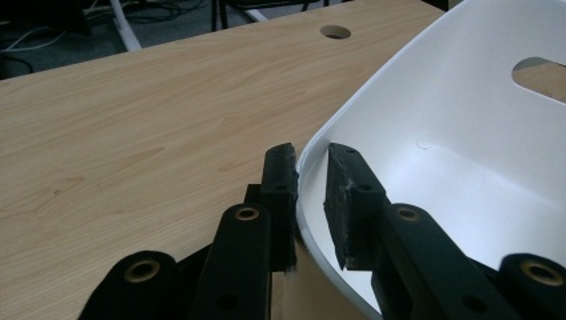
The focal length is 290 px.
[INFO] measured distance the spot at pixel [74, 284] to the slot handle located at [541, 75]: 59.0 centimetres
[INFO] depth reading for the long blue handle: not in this picture
